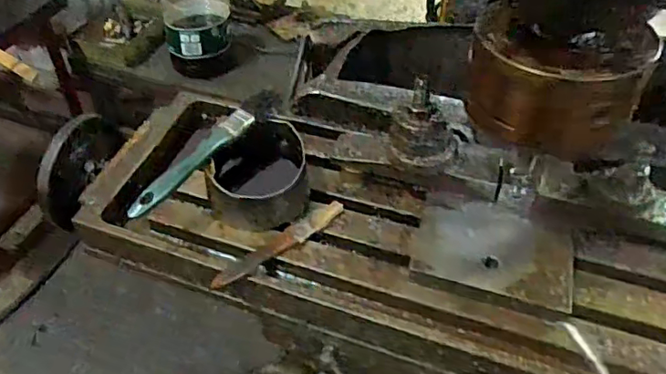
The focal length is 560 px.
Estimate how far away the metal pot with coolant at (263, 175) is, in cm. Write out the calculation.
Opposite edges: (259, 122), (259, 231)
Real span across the view ≈ 11.5 cm
Span in the image = 231 − 122 = 109 px
Distance = focal length × real span / span in the image = 560 × 11.5 / 109 = 59.1 cm
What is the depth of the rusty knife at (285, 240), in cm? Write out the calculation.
Opposite edges: (211, 289), (342, 204)
Real span across the view ≈ 15.2 cm
Span in the image = √((342 − 211)² + (289 − 204)²) = 156 px
Distance = focal length × real span / span in the image = 560 × 15.2 / 156 = 54.6 cm
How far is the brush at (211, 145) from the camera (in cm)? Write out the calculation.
Opposite edges: (125, 213), (277, 93)
Real span across the view ≈ 19.6 cm
Span in the image = √((277 − 125)² + (213 − 93)²) = 194 px
Distance = focal length × real span / span in the image = 560 × 19.6 / 194 = 56.6 cm
